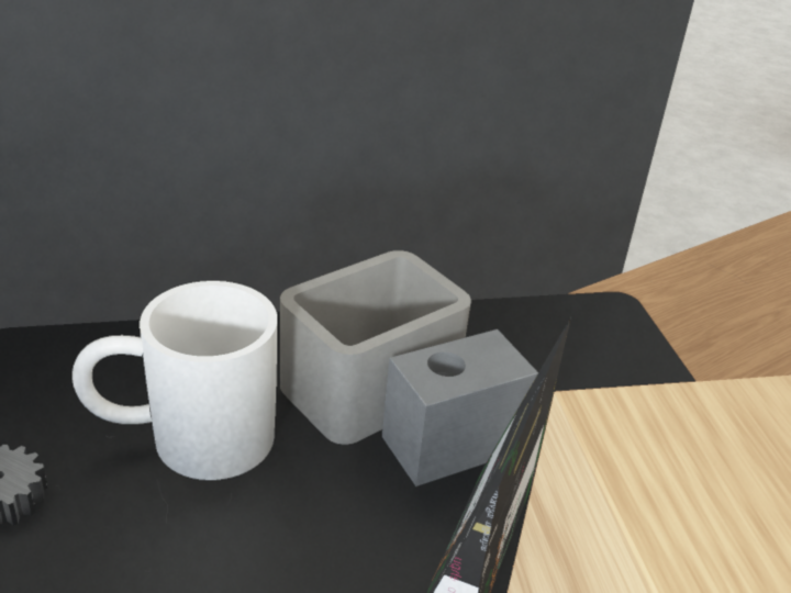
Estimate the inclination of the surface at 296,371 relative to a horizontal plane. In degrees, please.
About 90°.
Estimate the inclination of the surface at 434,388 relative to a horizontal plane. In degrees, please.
About 0°.
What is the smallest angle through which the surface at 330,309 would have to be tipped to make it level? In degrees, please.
About 90°.
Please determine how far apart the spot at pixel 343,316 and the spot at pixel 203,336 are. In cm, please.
About 9.5 cm.
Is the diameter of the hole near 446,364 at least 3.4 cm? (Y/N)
N.
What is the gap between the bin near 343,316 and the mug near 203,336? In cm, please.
About 1.8 cm.
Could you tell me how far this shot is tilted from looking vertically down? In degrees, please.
About 55°.
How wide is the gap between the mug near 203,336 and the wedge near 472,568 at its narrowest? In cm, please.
About 11.9 cm.
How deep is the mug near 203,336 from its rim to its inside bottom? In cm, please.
About 8.1 cm.
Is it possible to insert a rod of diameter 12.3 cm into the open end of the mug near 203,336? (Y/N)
N.
